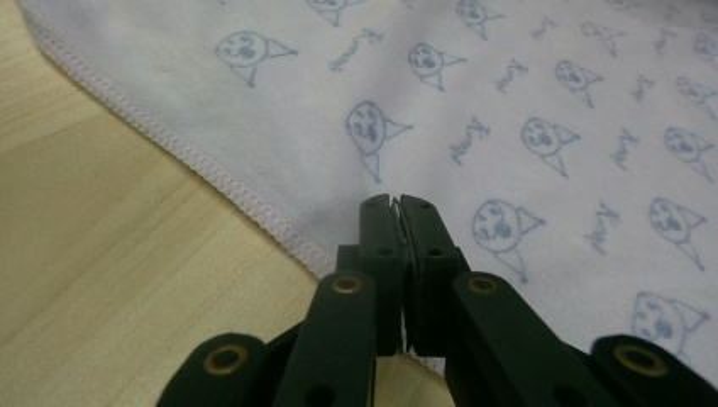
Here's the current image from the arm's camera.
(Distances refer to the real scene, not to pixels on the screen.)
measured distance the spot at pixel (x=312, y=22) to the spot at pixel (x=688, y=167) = 20.2 cm
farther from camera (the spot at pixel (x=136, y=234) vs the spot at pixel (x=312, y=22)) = The spot at pixel (x=312, y=22)
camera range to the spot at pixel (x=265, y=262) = 11.1 cm
